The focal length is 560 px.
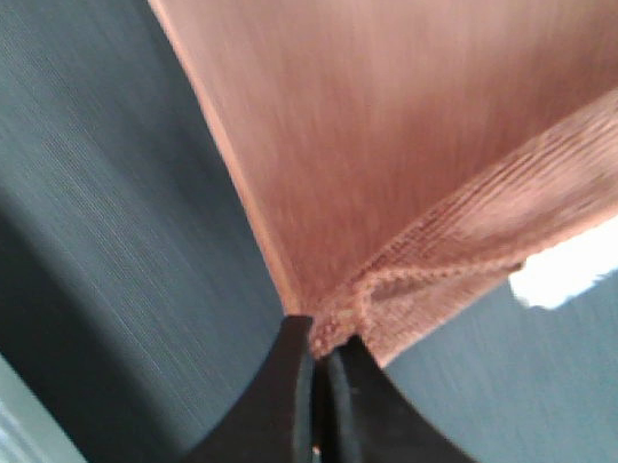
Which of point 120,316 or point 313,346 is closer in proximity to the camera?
point 313,346

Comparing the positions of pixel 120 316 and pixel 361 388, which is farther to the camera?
pixel 120 316

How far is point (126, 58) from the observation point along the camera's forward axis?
0.240 meters

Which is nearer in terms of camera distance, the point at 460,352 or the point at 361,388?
the point at 361,388

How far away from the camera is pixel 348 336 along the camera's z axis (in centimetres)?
10.5

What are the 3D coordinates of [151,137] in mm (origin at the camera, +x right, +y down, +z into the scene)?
(-69, -41, 246)

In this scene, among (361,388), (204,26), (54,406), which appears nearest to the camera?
(361,388)

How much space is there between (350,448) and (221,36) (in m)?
0.198

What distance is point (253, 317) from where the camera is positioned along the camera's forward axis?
26.3cm

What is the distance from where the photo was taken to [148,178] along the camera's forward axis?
249mm

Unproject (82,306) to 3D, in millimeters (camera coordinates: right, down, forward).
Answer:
(-101, 34, 257)

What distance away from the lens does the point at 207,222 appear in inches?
9.99

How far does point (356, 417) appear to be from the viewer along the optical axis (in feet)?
0.262

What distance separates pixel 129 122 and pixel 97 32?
39 millimetres

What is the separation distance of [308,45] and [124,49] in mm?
79

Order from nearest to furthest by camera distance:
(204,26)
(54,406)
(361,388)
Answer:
(361,388), (204,26), (54,406)

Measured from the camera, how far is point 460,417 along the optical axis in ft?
0.912

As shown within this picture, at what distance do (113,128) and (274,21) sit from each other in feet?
0.272

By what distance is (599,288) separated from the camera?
0.887 feet

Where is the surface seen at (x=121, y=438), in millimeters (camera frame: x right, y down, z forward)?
(-87, 96, 269)

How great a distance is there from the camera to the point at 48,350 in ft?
0.851

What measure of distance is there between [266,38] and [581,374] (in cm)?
21.6

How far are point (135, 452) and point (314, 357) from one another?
206 mm
